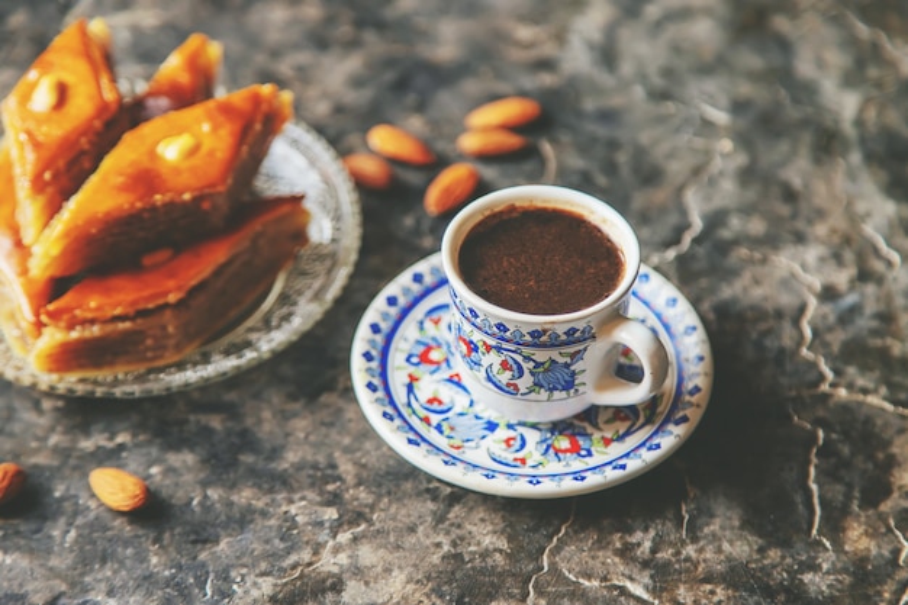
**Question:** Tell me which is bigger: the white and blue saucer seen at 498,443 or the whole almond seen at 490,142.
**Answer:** my pick is the white and blue saucer

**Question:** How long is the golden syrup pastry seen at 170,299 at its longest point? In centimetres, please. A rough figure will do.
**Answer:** About 10 centimeters, I think.

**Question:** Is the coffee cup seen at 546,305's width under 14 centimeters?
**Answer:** yes

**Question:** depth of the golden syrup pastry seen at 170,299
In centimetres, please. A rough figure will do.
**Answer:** I'd estimate 45 centimeters.

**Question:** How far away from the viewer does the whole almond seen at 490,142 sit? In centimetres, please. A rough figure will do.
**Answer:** It's about 54 centimeters away.

